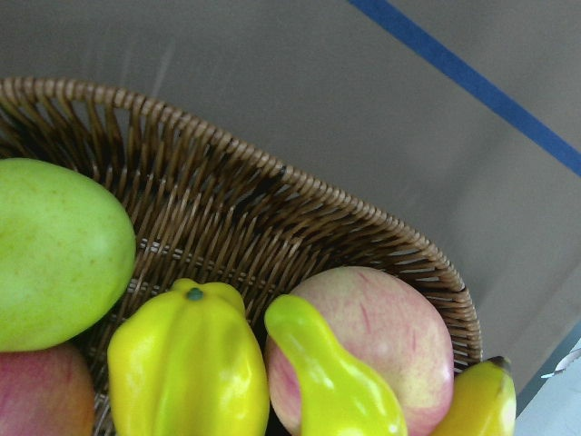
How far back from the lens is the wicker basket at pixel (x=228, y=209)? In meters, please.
about 0.201 meters
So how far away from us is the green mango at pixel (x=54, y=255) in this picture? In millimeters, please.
about 141 millimeters
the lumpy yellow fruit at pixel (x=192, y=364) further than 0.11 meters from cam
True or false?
true
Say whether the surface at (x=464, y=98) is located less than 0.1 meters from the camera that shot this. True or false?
false
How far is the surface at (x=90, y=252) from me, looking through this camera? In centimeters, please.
about 14.8 centimeters
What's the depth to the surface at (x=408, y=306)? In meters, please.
about 0.169 meters
